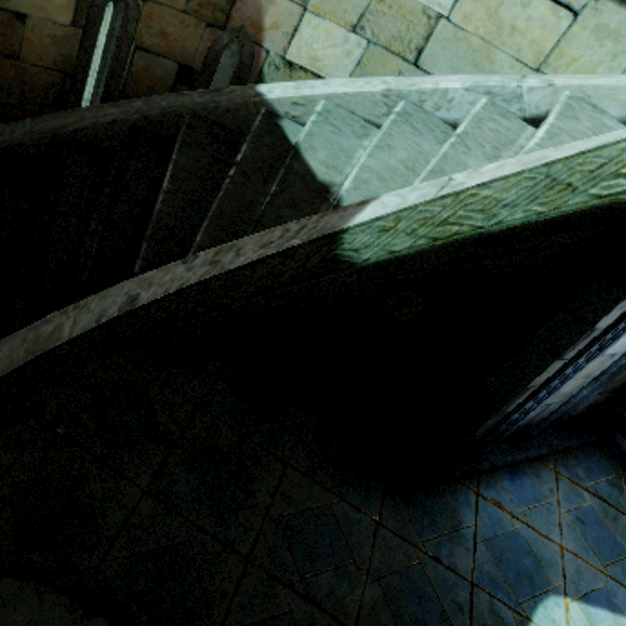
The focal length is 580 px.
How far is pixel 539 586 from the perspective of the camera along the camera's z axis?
6003mm

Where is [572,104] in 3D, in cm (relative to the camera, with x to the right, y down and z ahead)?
(148, -122, 336)

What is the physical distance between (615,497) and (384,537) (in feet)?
10.9

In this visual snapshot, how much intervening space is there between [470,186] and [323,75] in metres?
2.96

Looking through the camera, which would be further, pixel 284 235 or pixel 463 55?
pixel 463 55

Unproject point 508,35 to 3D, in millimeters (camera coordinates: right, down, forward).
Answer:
(1341, -1923, 3897)

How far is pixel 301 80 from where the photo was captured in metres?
4.23

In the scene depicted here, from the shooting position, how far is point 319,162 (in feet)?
11.0

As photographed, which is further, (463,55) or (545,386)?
(545,386)

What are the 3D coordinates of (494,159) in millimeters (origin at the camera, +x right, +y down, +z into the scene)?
(928, -813, 3027)

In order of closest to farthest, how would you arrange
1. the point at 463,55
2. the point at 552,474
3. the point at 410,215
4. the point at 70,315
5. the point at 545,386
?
the point at 410,215, the point at 70,315, the point at 463,55, the point at 545,386, the point at 552,474

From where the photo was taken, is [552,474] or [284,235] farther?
[552,474]

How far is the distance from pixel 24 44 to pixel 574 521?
697cm

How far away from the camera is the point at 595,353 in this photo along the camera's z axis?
5.80 metres

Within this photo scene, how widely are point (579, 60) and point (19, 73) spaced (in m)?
4.08

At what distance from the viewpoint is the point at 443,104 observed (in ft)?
12.7

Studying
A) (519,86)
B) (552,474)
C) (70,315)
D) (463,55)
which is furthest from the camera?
(552,474)

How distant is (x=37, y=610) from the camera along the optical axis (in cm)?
391

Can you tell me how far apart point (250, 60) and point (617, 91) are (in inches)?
99.4

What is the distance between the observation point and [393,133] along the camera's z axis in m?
3.42

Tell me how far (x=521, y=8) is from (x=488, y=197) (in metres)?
2.74

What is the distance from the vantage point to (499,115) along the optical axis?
3.61m

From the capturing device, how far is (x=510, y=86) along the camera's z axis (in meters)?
3.65
